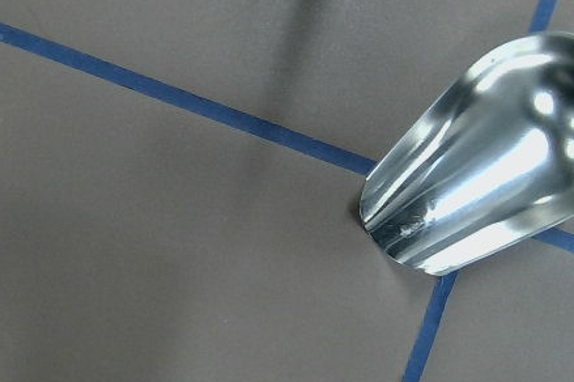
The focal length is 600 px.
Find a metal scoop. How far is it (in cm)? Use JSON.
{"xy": [531, 136], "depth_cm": 32.6}
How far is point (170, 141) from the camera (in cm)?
34.5
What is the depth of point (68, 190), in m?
0.344
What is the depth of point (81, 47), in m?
0.344
